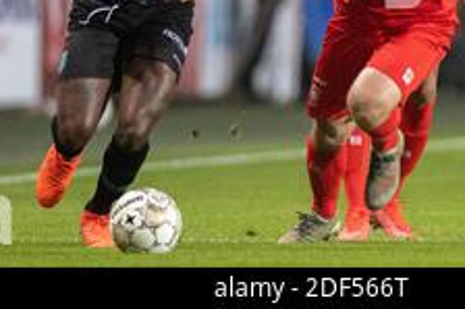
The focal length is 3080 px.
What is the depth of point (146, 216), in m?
12.602
